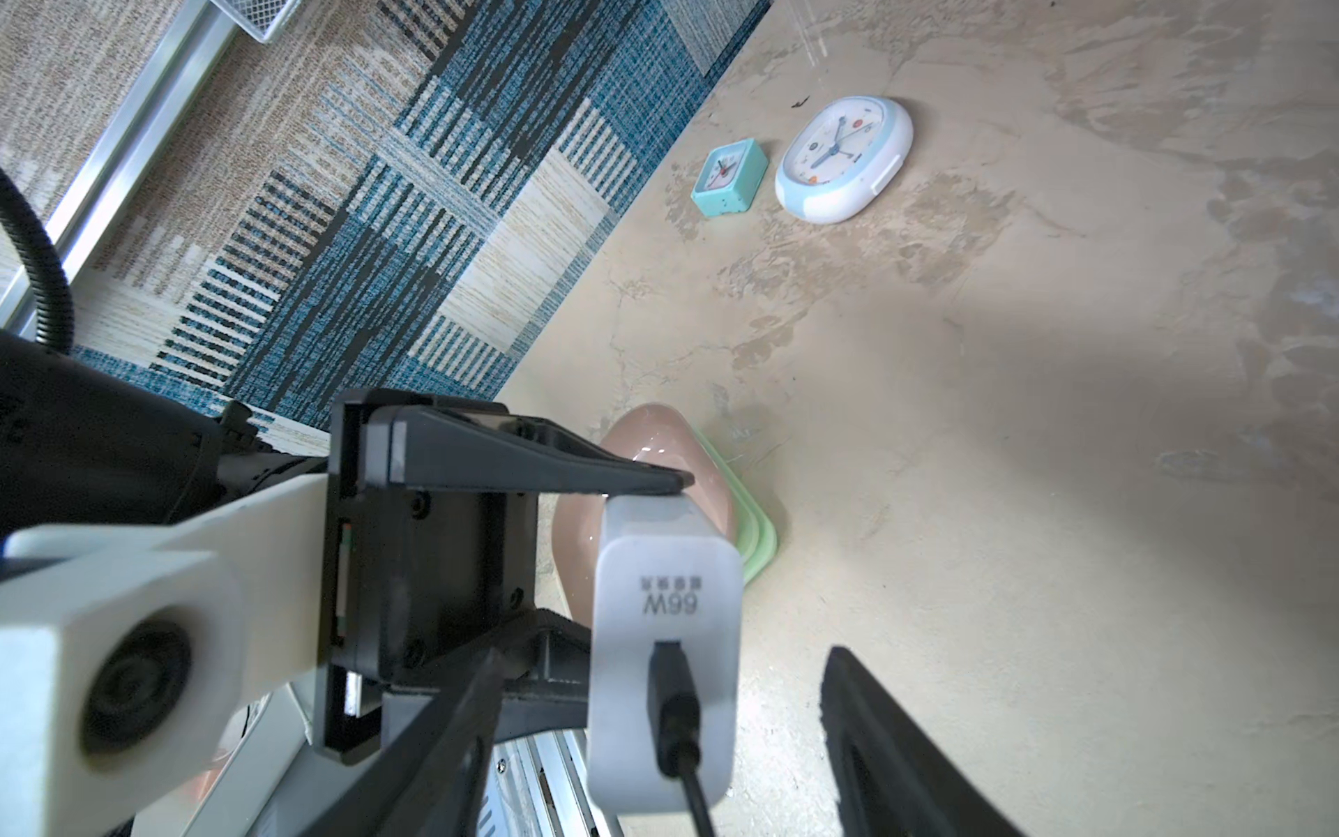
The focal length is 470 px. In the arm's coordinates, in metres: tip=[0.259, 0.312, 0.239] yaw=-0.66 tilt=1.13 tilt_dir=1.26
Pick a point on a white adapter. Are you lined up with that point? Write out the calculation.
White adapter: pixel (667, 579)
Spot straight below the gripper: (664, 682)
Offset right in the picture ≈ 0.010 m
Offset up in the picture ≈ 0.015 m
Picture right, in the arm's axes = (cos(yaw), sin(yaw)) = (cos(-0.66), sin(-0.66)) = (0.790, -0.613)
Picture up, in the arm's axes = (-sin(yaw), cos(yaw)) = (0.613, 0.790)
Move = offset right × picture right + offset up × picture up = 0.010 × (0.790, -0.613) + 0.015 × (0.613, 0.790) = (0.017, 0.006) m
Target = tip + move = (0.259, 0.312) + (0.017, 0.006) = (0.276, 0.318) m
Length of the move = √(0.017² + 0.006²) = 0.018 m
Lined up (within 0.02 m)? 0.018 < 0.02, so yes
